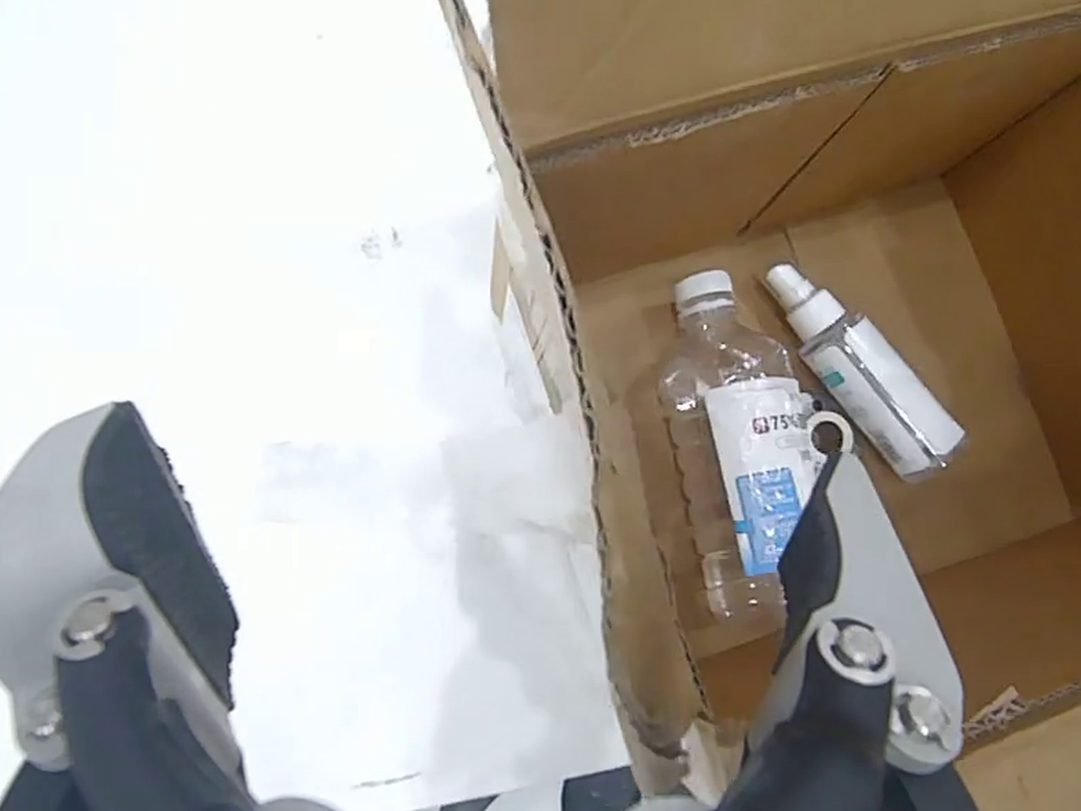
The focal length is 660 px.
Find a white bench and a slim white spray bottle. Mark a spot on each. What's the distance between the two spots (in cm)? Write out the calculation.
White bench: pixel (42, 175), depth ≈ 38.5 cm
Slim white spray bottle: pixel (865, 377), depth ≈ 34.7 cm
Offset in the image plane ≈ 48.6 cm
Depth offset = 38.5 − 34.7 = 3.8 cm
Total distance = √(offset in the image plane² + depth offset²) = √(48.6² + 3.8²) = 48.7 cm
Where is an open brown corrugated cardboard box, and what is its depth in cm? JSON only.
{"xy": [1025, 146], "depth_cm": 34.1}
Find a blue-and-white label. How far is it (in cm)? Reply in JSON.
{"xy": [734, 437], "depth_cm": 31.7}
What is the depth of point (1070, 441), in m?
0.367
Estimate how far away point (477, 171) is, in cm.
39.6
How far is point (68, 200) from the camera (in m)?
0.384
